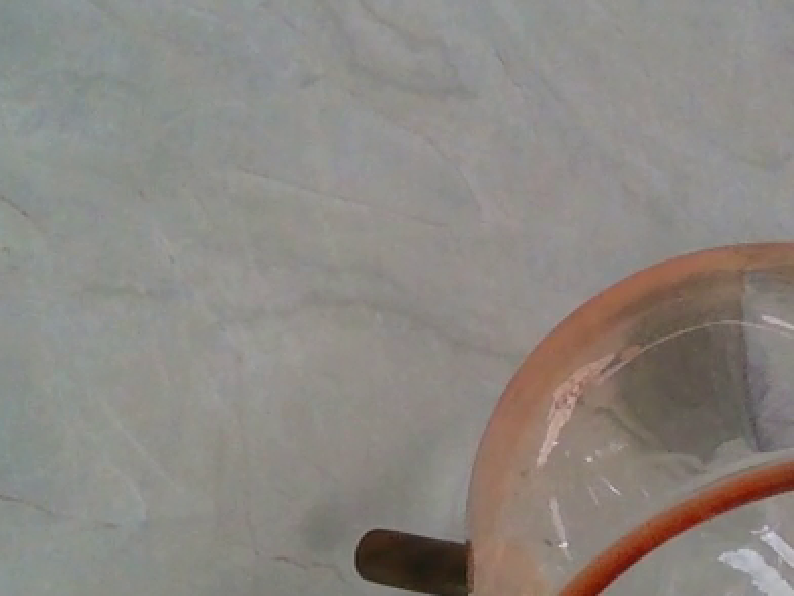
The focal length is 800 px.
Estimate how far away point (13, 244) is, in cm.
28.6
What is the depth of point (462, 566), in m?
0.297
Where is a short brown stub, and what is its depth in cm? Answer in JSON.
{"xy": [412, 562], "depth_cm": 30.7}
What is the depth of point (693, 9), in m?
0.473
